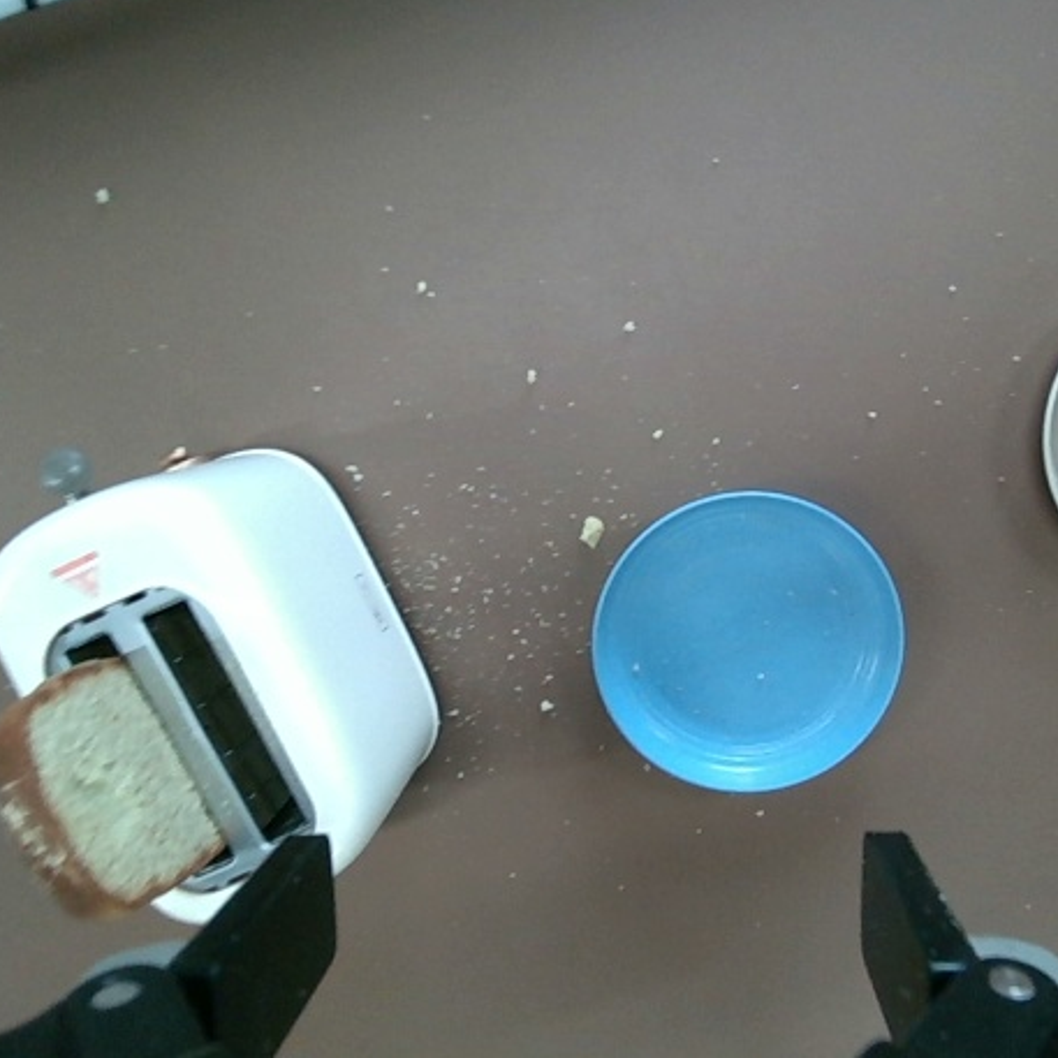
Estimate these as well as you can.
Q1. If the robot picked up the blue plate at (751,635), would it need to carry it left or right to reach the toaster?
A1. left

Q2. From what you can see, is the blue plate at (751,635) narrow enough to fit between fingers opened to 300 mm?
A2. Yes

